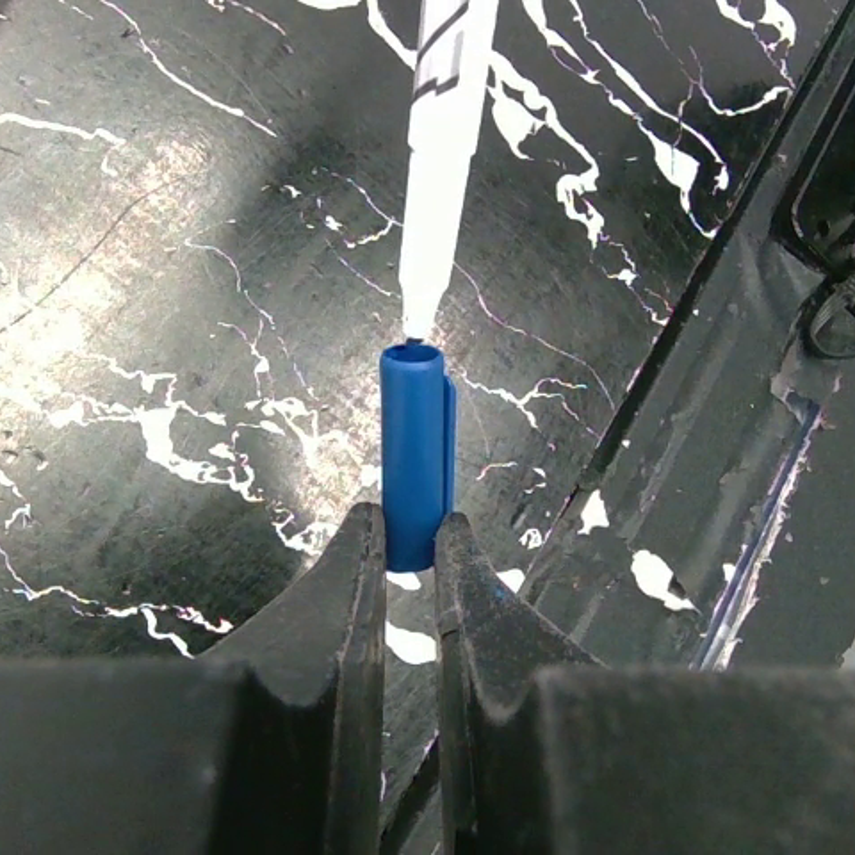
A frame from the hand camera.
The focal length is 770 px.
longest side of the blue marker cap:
4 cm
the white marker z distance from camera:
11 cm
